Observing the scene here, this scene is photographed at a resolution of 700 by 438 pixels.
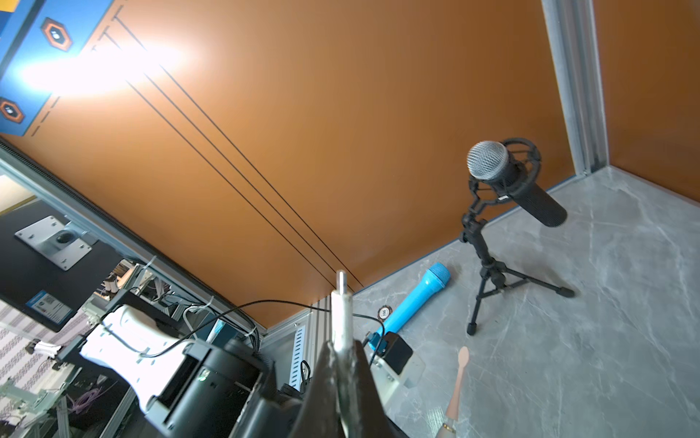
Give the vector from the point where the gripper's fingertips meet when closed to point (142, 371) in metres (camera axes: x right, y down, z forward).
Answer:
(-0.207, 0.101, 0.158)

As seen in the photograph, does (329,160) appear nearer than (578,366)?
No

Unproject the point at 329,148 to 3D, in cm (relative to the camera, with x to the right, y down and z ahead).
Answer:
(-2.8, -13.3, 53.5)

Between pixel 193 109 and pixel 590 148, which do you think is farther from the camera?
pixel 590 148

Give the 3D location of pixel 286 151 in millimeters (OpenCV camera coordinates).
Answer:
(-122, -127, 536)

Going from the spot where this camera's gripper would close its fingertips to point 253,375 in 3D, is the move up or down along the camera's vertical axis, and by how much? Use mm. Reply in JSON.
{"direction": "down", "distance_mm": 96}

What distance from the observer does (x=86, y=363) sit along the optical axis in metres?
0.30

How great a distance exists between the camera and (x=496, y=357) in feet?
1.36

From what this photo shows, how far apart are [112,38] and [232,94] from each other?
0.20 m

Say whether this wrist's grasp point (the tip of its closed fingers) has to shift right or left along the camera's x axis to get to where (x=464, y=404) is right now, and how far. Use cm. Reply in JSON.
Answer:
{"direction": "right", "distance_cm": 19.7}

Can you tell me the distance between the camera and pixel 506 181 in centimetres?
34.7

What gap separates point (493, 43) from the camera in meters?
0.45

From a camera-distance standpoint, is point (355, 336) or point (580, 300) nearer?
point (580, 300)

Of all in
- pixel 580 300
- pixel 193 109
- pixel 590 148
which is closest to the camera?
pixel 580 300

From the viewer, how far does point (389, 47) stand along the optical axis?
44.4cm

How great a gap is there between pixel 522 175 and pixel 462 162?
0.742 ft

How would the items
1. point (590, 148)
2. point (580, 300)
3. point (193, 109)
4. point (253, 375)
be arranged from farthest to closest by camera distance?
point (590, 148) > point (193, 109) > point (580, 300) > point (253, 375)

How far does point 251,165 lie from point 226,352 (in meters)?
0.39

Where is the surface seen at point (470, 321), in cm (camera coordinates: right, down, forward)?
(23.5, 18.3, 44.9)

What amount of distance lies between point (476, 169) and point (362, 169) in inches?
10.25

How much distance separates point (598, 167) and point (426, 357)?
0.54 m

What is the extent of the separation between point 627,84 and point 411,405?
2.093 feet

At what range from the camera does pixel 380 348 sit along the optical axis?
0.28 m

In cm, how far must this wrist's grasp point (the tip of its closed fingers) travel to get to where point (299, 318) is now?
75.4

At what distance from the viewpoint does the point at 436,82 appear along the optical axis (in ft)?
1.56

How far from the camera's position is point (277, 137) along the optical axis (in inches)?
20.48

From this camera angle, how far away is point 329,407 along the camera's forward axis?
6.4 centimetres
